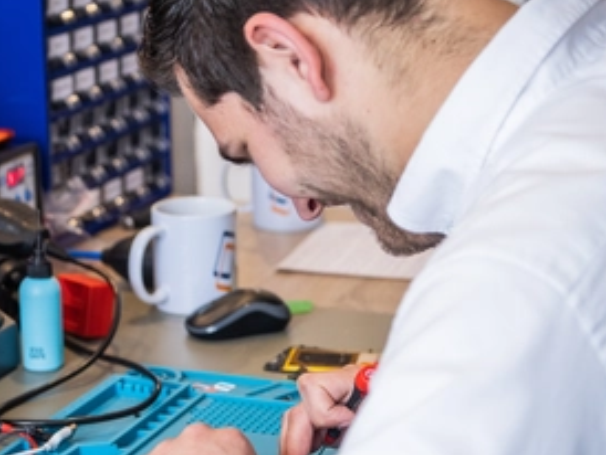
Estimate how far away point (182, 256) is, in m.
1.719
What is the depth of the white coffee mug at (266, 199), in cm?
208.4
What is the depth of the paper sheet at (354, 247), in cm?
195.3
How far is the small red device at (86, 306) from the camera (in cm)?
163.6
